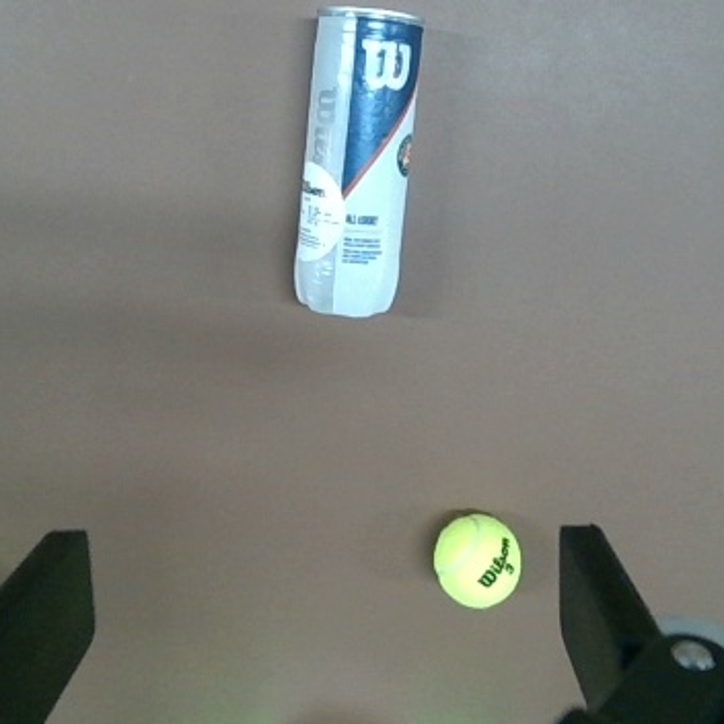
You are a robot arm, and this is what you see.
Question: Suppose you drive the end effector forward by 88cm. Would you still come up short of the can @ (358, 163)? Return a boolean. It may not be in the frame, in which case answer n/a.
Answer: false

